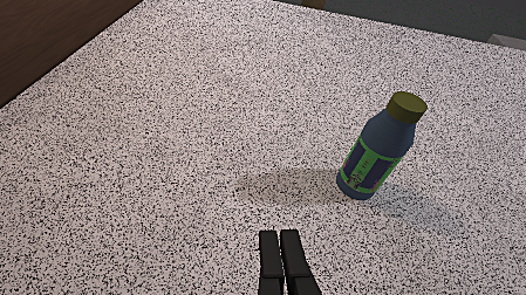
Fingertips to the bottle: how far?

203mm

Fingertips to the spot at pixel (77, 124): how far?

336mm

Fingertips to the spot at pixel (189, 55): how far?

449mm

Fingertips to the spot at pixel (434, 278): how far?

255mm

